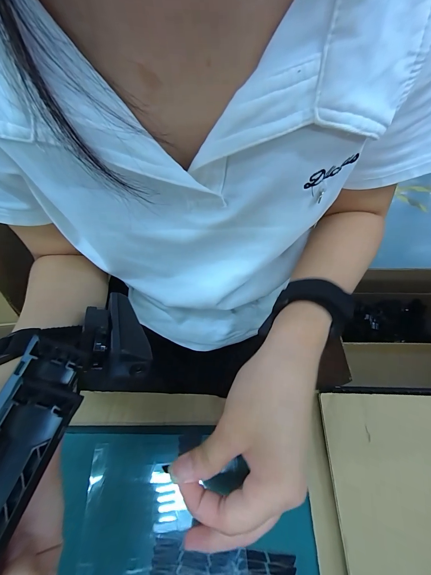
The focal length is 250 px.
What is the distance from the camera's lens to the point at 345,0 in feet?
0.30

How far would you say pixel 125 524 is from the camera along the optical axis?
7.01 inches

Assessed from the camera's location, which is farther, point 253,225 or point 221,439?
point 253,225

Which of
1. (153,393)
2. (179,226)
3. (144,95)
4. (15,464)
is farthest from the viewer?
(153,393)

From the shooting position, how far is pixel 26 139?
0.12 m

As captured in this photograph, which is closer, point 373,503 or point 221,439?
point 221,439

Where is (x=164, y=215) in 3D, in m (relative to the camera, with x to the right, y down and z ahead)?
(-0.032, -0.046, 0.160)

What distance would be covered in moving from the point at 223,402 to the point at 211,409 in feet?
0.04

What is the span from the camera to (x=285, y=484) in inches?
4.79

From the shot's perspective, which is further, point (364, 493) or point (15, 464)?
point (364, 493)

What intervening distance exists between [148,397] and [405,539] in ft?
0.69

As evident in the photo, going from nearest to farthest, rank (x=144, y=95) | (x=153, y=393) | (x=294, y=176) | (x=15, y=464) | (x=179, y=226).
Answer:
(x=15, y=464), (x=144, y=95), (x=294, y=176), (x=179, y=226), (x=153, y=393)

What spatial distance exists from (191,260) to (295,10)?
14.6 cm

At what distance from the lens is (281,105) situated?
0.369ft

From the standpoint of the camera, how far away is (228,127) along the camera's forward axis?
0.12 metres

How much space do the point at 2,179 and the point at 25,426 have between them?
15.8 cm

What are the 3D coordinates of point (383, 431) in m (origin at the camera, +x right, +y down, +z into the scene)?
(0.134, 0.115, 0.202)

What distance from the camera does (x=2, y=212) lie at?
19.6 cm

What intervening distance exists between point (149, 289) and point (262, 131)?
0.598ft

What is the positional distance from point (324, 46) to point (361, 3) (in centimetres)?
1.5

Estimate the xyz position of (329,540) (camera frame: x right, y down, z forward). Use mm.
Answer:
(80, 176, 177)

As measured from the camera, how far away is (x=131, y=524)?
17.9cm

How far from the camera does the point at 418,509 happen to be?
0.18 metres
